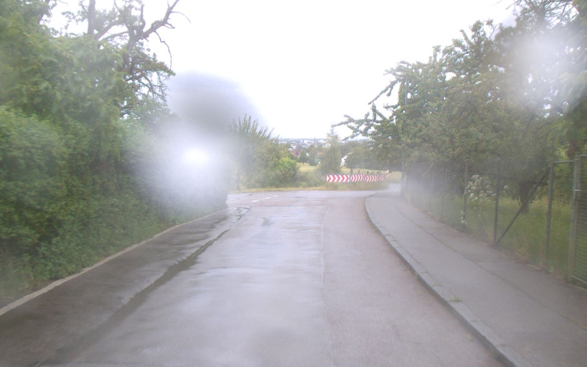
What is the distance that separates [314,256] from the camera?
11.1m

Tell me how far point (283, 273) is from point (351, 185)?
43669mm

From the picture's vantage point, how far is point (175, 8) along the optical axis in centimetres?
1940

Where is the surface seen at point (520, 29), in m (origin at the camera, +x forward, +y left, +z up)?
(13.49, -4.66, 3.01)

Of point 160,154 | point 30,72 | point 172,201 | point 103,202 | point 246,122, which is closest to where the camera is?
point 30,72

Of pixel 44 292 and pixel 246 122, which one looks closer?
pixel 44 292

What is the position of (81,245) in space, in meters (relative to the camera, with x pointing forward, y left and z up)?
(9.05, 2.94, -0.82)

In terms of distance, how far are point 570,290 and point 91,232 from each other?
6.39 meters

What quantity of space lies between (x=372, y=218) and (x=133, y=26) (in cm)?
872

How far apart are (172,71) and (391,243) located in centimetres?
1028

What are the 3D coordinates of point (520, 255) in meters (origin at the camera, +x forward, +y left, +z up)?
(10.46, -3.58, -1.08)

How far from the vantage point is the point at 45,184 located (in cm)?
742

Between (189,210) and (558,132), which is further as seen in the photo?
(189,210)

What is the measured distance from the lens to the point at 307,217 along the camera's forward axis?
19488 millimetres

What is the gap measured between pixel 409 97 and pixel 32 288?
27372 millimetres

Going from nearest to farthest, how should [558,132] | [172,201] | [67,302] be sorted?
[67,302]
[558,132]
[172,201]

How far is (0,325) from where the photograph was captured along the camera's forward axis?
691cm

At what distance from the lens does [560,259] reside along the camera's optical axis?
363 inches

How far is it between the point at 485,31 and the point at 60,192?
944 cm

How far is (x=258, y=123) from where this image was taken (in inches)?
2720

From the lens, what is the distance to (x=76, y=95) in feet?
28.0

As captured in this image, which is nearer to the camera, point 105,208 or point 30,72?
point 30,72

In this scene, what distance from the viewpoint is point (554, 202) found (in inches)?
363
